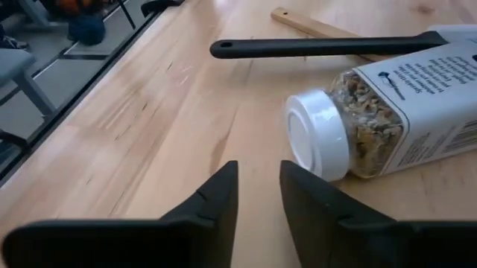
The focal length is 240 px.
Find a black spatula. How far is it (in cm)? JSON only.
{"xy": [320, 47], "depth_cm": 17.4}
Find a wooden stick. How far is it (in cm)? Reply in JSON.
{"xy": [313, 27], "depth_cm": 21.7}
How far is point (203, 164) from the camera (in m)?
0.144
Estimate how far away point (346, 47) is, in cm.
17.2
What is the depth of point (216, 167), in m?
0.141
